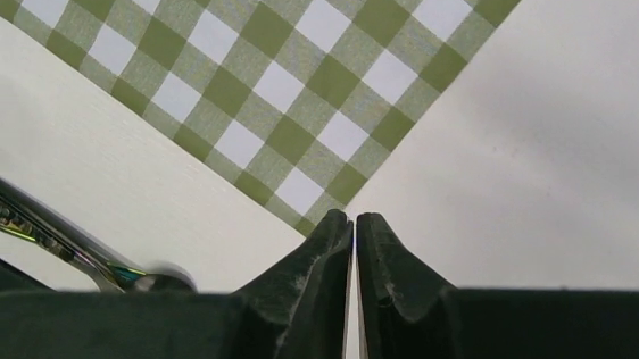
fingertip plane to the green-and-white checked cloth at (281, 28) (m)	0.15
the green-and-white checked cloth at (281, 28) sideways correction (m)	left 0.04
